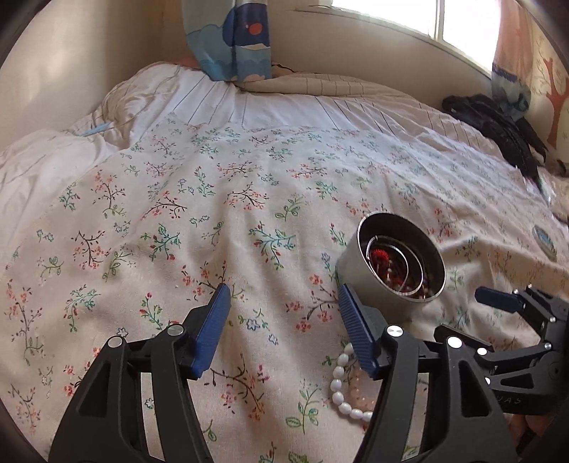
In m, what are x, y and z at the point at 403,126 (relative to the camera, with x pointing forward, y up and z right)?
(0.548, 0.328, 0.377)

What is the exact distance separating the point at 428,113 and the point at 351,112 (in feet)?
1.110

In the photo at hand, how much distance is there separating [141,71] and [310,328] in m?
0.849

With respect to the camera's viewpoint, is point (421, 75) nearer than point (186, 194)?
No

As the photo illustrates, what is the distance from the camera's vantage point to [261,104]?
0.596m

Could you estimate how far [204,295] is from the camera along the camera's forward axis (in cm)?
18.5

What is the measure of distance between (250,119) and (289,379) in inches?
22.44

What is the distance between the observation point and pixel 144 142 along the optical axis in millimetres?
352

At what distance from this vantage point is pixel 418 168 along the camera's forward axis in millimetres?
348

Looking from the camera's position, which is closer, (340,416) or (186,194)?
(340,416)

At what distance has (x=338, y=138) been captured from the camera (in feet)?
1.444

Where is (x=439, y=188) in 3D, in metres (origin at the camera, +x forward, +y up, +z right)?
(0.289, 0.071, 0.260)

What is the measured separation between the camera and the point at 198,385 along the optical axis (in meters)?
0.120

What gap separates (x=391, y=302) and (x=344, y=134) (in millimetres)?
427

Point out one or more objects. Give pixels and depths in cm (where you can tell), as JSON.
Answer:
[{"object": "floral sheet", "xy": [177, 221], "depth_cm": 22.2}, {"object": "small round lid", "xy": [544, 242]}, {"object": "blue curtain", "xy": [231, 38]}]

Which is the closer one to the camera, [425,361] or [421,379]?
[425,361]

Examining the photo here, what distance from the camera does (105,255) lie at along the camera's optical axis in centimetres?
18.0

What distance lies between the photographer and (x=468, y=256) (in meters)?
0.200
